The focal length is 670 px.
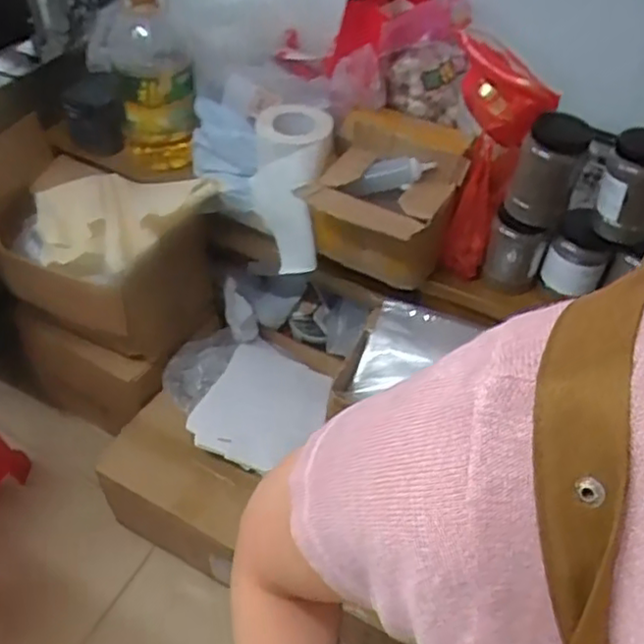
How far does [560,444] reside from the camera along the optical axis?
0.218 m

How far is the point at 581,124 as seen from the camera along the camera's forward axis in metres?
1.014

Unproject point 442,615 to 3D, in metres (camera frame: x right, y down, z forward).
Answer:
(0.046, 0.113, 0.259)

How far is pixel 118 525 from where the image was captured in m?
1.651

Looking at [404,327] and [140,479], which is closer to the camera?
[404,327]

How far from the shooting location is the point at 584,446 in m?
0.214

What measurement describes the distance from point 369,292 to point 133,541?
88.0 centimetres

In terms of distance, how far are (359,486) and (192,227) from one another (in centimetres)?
110.9

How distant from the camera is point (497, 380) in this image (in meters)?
0.235

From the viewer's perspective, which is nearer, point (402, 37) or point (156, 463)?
point (402, 37)

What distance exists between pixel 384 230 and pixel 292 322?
61.6 centimetres

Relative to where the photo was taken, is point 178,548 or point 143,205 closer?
point 143,205

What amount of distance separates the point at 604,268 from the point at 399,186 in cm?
35.6

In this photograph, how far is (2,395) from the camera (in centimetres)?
181.7

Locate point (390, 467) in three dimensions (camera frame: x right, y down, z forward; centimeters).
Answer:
(2.6, 5.6, 25.6)

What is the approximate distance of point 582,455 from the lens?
21.4 cm

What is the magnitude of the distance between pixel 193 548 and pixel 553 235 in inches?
39.06

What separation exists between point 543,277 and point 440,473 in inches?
37.86

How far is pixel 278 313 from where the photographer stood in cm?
161.2

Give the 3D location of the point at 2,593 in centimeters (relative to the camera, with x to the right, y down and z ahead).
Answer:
(-70.4, 59.8, 147.9)

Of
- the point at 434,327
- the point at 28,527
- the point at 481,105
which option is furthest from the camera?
the point at 28,527

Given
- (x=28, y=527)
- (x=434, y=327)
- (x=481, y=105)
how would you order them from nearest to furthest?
(x=481, y=105) → (x=434, y=327) → (x=28, y=527)

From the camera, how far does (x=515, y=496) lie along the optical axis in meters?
0.226
